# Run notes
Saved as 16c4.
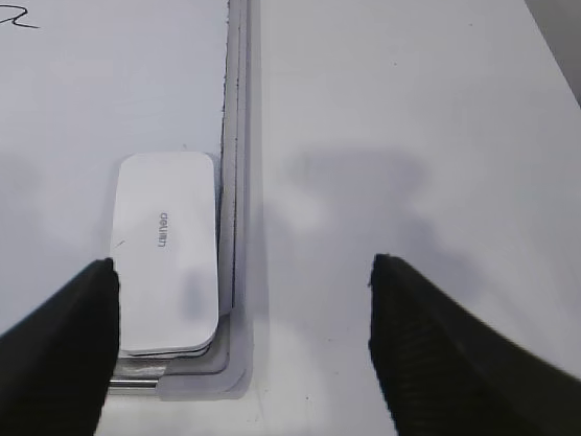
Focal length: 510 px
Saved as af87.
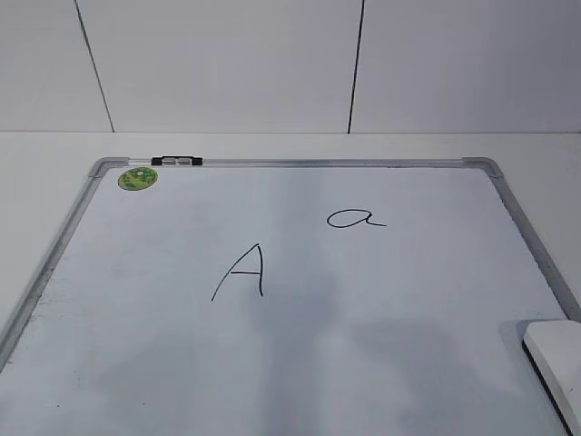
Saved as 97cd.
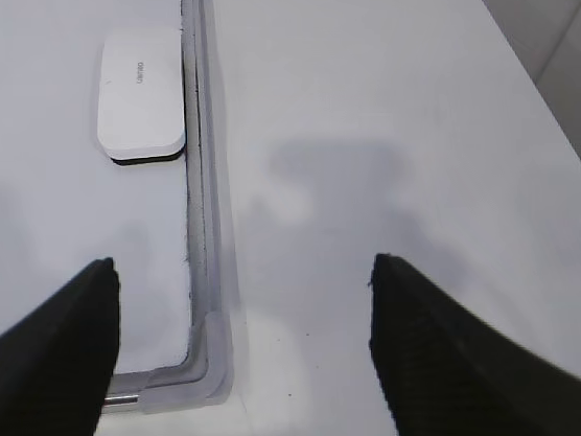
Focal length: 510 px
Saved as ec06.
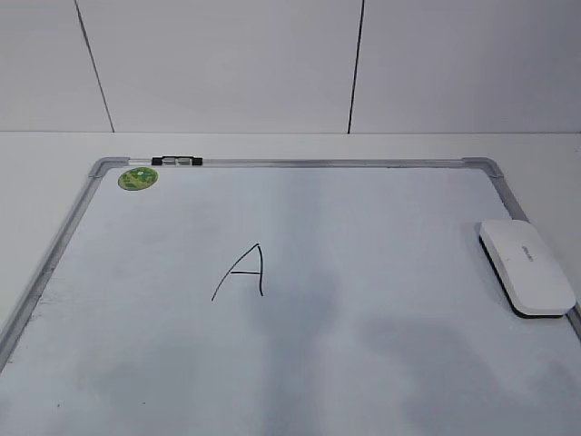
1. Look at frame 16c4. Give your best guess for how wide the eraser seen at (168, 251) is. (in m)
That'd be about 0.060 m.
